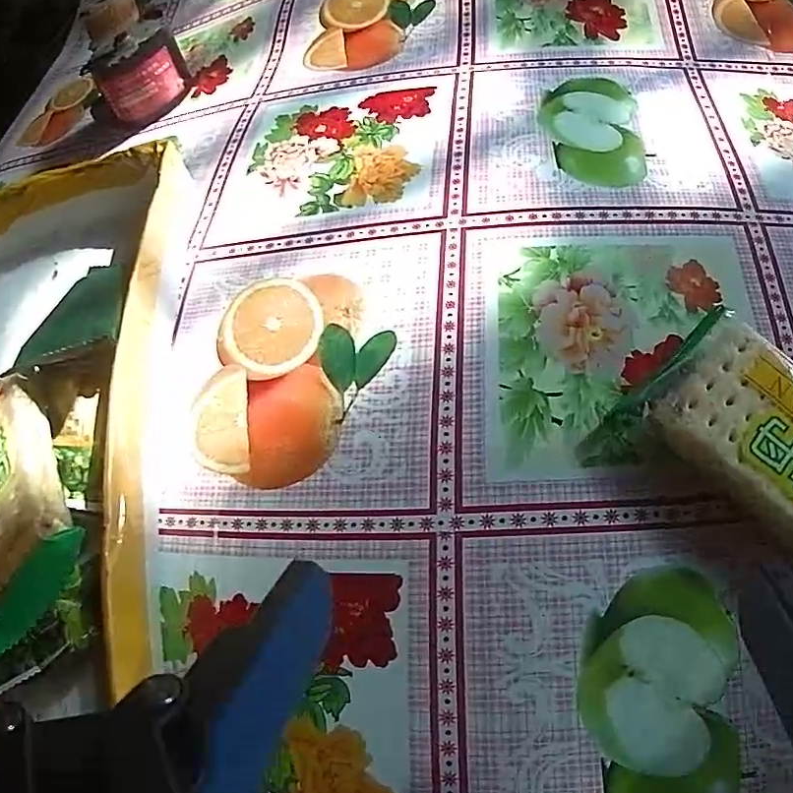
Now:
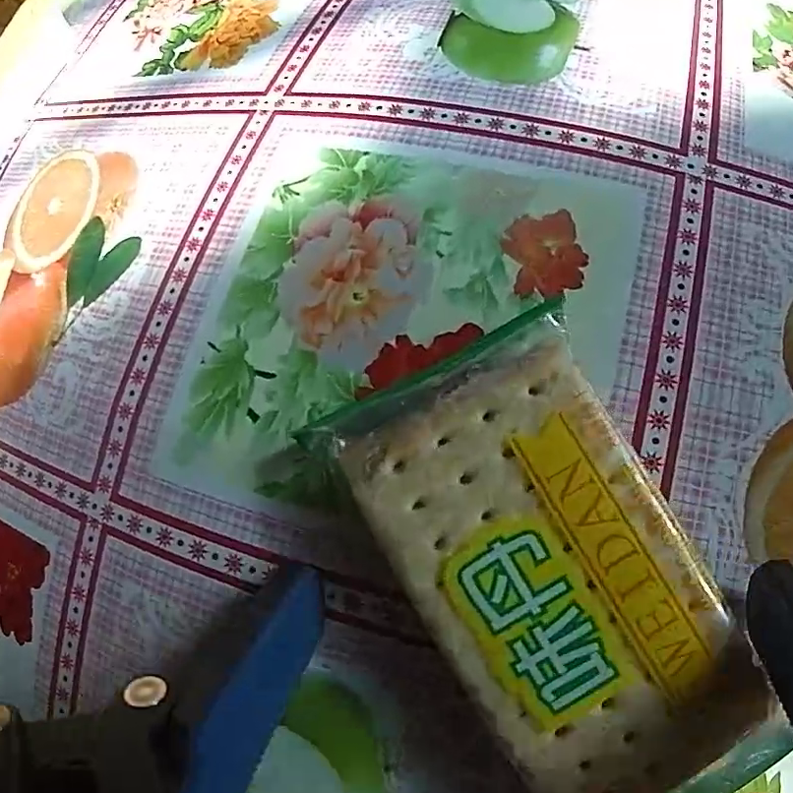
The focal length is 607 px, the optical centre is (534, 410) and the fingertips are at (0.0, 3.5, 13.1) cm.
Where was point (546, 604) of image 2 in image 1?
out of view
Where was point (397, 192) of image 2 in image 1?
[588, 267]
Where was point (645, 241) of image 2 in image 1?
[743, 266]
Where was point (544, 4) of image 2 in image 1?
[609, 127]
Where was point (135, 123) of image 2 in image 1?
[325, 251]
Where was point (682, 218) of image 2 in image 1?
[756, 249]
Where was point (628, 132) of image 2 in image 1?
[704, 204]
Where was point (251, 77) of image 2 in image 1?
[422, 206]
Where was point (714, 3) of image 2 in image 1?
[709, 103]
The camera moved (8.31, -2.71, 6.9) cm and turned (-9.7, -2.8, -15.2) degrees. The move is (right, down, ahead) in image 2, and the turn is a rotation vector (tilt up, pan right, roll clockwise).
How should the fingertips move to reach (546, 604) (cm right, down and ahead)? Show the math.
Same point in image 1: out of view, so can't triangulate
Estimated depth: about 9.8 cm
Right of the camera: about 0.2 cm
Down from the camera: about 3.3 cm
Offset = (right, down, depth) - fingertips = (0.2, 3.3, 9.8) - (0.0, 3.5, 13.1) = (0.2, -0.2, -3.3) cm
Between the fingers? maybe
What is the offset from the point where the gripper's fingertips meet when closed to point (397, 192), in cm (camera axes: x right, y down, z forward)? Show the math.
Same point in image 1: (588, 267)
Lens distortion: significant, but it mostly cancels in the depth
Without the rotation = (588, 267) rotated by (9.7, 2.8, 15.2) degrees = (674, 178)
Parallax in x = 674 - 397 = 277 px
Pixels from centre = 674 - 534 = 140 px
Depth = (focal length * move right - pixels from centre * move ahead) / parallax = (607 * 8.31 - 140 * 6.9) / 277 = (5044.17 - 966) / 277 = 4078.17 / 277 = 14.7 cm
Right of the camera: about -3.5 cm
Down from the camera: about -5.6 cm
Offset = (right, down, depth) - fingertips = (-3.5, -5.6, 14.7) - (0.0, 3.5, 13.1) = (-3.5, -9.1, 1.6) cm
Between the fingers? no
